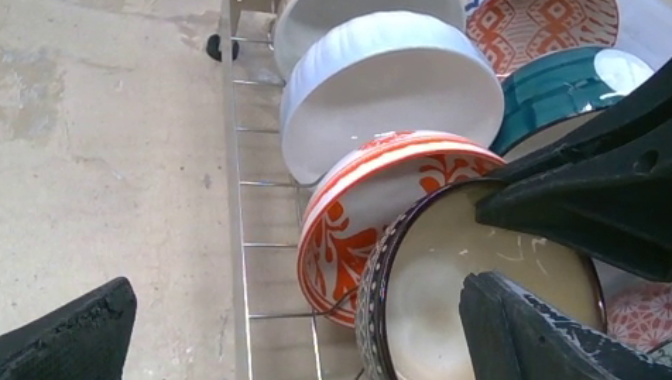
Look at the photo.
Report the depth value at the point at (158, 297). 32.4 centimetres
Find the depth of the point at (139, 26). 43.7 centimetres
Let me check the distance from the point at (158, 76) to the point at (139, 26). 5.1 centimetres
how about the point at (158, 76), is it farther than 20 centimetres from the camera yes
